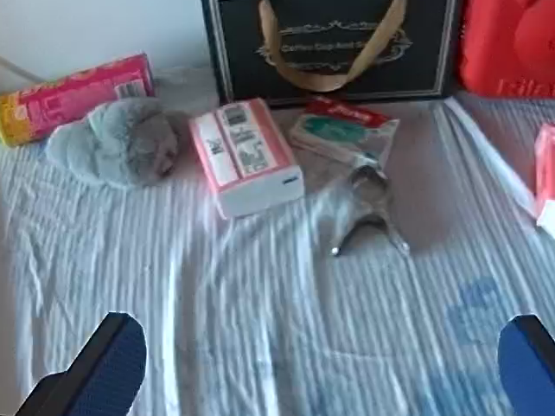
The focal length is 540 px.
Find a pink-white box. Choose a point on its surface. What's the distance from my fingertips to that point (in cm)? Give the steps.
Where the fingertips would meet: pixel (323, 315), depth ≈ 13.1 cm
Pink-white box: pixel (249, 155), depth ≈ 52.7 cm
Ahead = object depth - fingertip depth = 52.7 - 13.1 = 39.6 cm
Right of the fingertips ≈ -7.4 cm
Down from the fingertips ≈ -5.5 cm
Total distance = sqrt(ahead^2 + right^2 + down^2) = sqrt(39.6^2 + (-7.4)^2 + (-5.5)^2) = 40.7 cm
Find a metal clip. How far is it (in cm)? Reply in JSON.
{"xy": [366, 210], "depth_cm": 52.1}
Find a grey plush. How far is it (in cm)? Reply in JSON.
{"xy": [124, 142], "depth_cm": 52.9}
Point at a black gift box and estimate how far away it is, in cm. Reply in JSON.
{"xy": [335, 25], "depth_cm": 55.7}
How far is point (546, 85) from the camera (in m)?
0.608
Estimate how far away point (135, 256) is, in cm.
51.0
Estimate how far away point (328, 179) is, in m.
0.572
